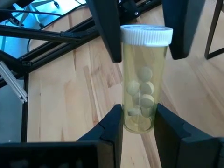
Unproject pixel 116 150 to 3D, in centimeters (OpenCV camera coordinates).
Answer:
(0.2, 3.0, 6.8)

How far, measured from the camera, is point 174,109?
0.991 ft

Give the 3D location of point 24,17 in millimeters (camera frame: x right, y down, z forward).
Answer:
(-1322, -1004, 2365)

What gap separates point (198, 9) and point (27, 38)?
458 mm

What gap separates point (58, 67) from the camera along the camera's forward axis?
1.625ft

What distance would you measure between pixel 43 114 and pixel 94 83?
0.581ft

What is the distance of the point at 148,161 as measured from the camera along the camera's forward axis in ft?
0.94

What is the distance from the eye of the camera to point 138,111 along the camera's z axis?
0.309 ft

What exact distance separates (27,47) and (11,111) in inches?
9.85

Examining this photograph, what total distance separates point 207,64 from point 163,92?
0.360 feet

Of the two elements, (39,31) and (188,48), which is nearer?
(188,48)

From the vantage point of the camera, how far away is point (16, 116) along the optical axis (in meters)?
0.51

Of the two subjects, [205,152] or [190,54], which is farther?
[190,54]

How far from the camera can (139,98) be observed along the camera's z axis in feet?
0.30

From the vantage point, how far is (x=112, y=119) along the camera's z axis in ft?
0.26

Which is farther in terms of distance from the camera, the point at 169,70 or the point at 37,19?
the point at 37,19

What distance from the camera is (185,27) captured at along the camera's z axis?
7.3 centimetres

